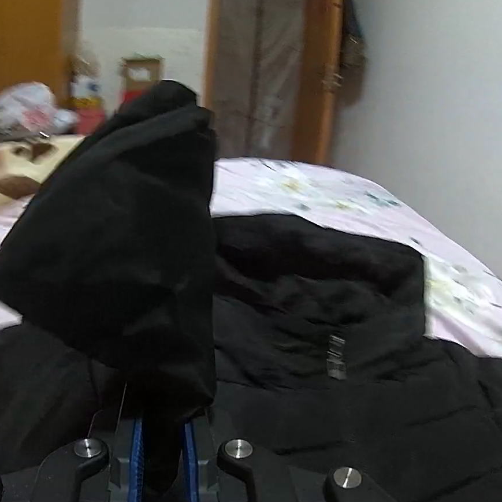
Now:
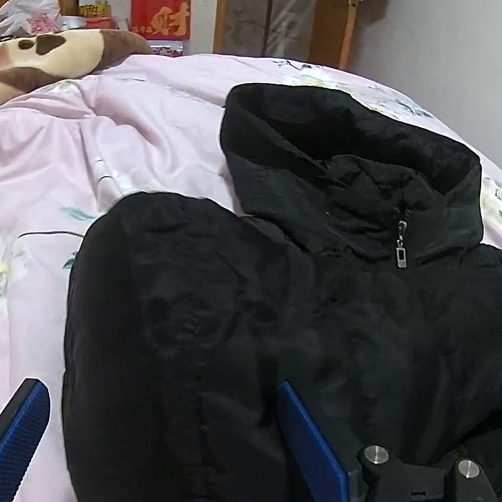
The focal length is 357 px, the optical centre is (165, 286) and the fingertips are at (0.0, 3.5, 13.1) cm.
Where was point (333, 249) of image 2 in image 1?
[270, 369]
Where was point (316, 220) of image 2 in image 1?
[257, 344]
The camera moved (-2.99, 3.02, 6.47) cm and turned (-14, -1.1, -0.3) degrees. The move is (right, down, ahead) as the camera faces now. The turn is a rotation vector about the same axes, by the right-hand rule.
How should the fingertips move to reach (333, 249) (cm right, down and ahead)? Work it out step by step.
In image 1: (270, 369)
Lens distortion: too large to triangulate
Depth by eye: about 26.1 cm
Right of the camera: about 13.4 cm
Down from the camera: about -2.9 cm
From the fingertips = (right, down, depth) - fingertips = (13.4, -2.9, 26.1) - (0.0, 3.5, 13.1) = (13.4, -6.4, 13.0) cm
If I closed now, would that point be between the fingertips? no
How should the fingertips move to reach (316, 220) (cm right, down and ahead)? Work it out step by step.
In image 1: (257, 344)
Lens distortion: too large to triangulate
Depth by eye: about 27.6 cm
Right of the camera: about 12.7 cm
Down from the camera: about -5.6 cm
From the fingertips = (right, down, depth) - fingertips = (12.7, -5.6, 27.6) - (0.0, 3.5, 13.1) = (12.7, -9.1, 14.5) cm
If I closed now, would that point be between the fingertips? no
